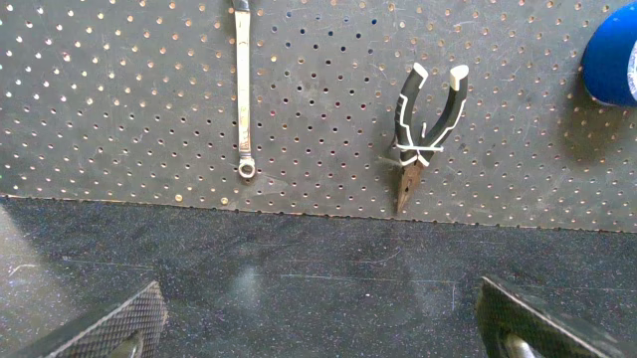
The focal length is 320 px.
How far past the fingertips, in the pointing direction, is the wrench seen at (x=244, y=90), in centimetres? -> 24.3 centimetres
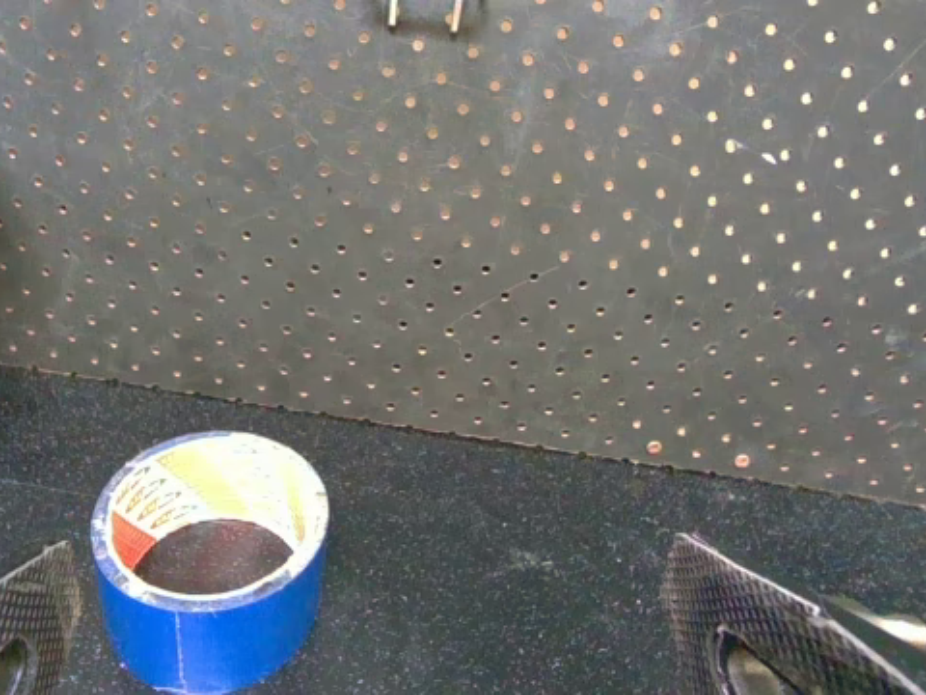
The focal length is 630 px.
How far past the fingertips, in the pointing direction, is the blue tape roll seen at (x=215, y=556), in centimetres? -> 13.1 centimetres
